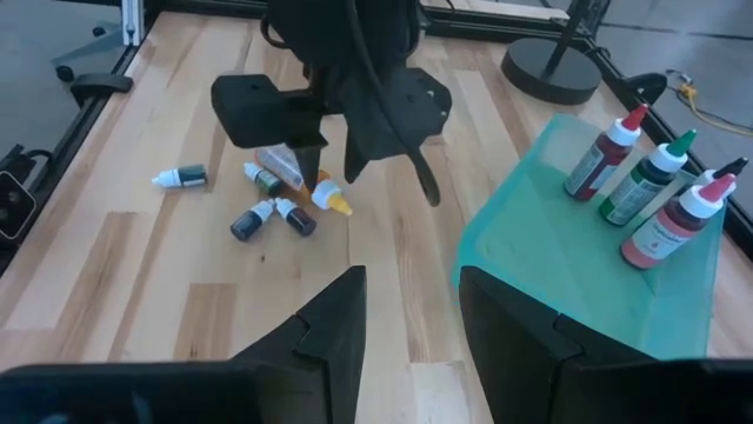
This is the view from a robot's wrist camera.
[INFO] the dark red bottle seen at (610,148) from gripper fingertips: 36.9 cm
[INFO] the cap seen at (701,200) from gripper fingertips: 34.4 cm
